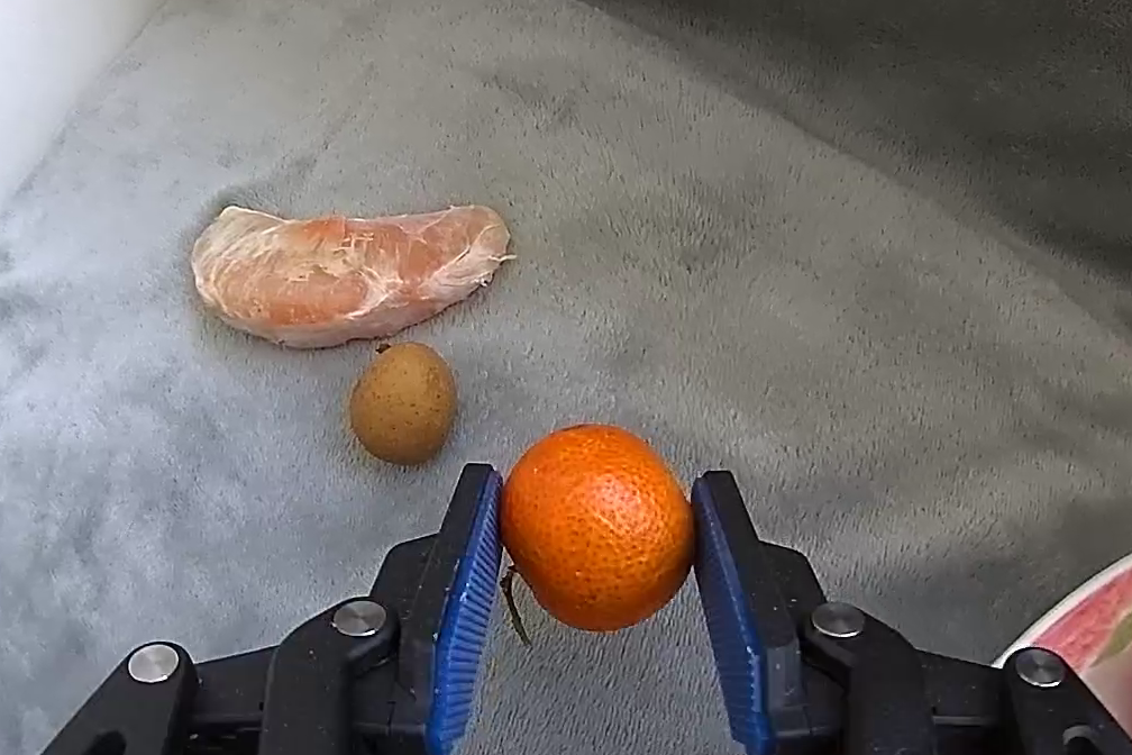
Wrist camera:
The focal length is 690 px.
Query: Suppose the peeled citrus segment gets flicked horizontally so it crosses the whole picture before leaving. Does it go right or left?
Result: right
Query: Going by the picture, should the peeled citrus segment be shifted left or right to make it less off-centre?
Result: right
